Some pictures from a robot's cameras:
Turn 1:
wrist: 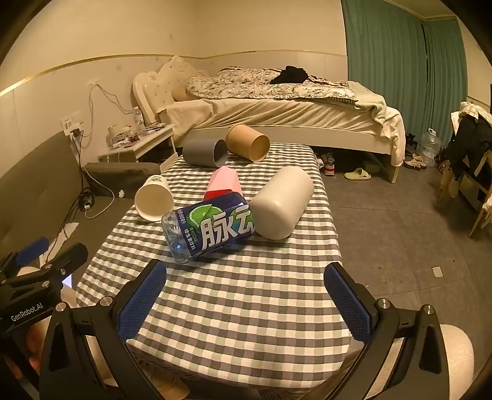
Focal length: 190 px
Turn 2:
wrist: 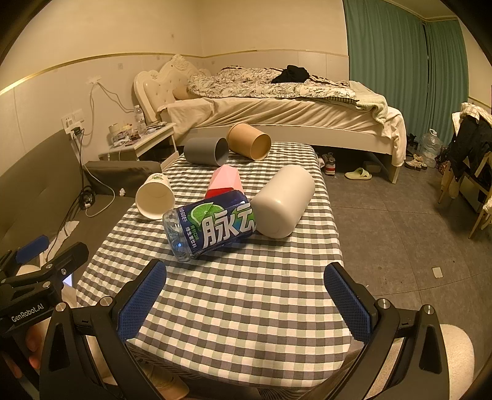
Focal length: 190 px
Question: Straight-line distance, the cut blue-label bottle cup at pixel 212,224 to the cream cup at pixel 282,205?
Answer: About 88 millimetres.

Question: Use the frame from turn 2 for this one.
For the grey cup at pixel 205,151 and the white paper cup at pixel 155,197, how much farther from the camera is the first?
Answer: Around 120 millimetres deeper.

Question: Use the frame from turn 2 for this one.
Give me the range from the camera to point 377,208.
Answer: The depth is 1036 millimetres.

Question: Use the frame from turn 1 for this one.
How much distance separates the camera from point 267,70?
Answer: Somewhere near 1589 millimetres.

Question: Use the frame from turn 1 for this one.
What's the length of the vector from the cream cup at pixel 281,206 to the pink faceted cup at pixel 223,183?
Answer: 103 millimetres

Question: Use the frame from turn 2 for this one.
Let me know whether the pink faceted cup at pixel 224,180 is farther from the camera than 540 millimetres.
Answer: Nope

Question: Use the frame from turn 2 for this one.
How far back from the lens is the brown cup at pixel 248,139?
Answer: The brown cup at pixel 248,139 sits about 430 millimetres away.

